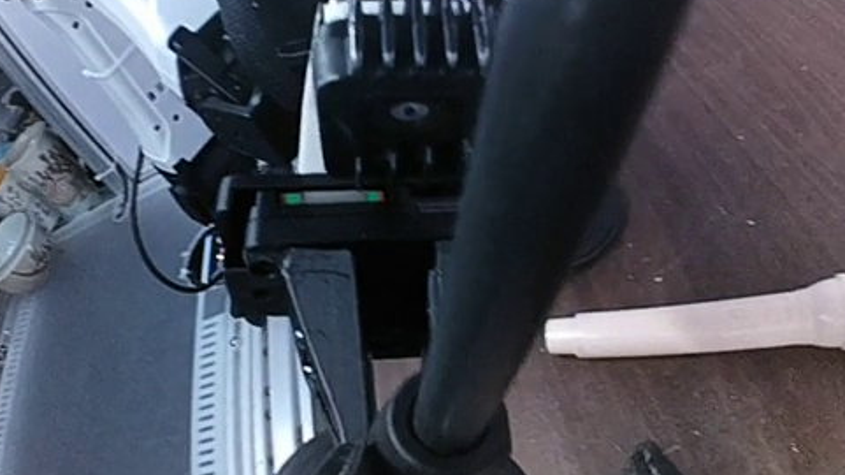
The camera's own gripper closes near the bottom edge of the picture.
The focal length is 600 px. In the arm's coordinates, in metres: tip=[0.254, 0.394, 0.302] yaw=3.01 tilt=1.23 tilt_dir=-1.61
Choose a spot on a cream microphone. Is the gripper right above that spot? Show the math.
Cream microphone: pixel (844, 310)
Where the gripper would land: (498, 472)
Error right in the image: about 0.154 m
Error up in the image: about 0.128 m
Image right, in the arm's axes = (cos(yaw), sin(yaw)) = (cos(3.01), sin(3.01)) = (-0.991, 0.131)
Image up, in the arm's axes = (-sin(yaw), cos(yaw)) = (-0.131, -0.991)
Move = error right * image right + error up * image up = 0.154 * (-0.991, 0.131) + 0.128 * (-0.131, -0.991) = (-0.169, -0.107) m
Target = tip + move = (0.254, 0.394) + (-0.169, -0.107) = (0.085, 0.287) m
Distance to move = sqrt((-0.169)^2 + (-0.107)^2) = 0.200 m
Lined up (within 0.02 m)? 0.200 >= 0.02, so no
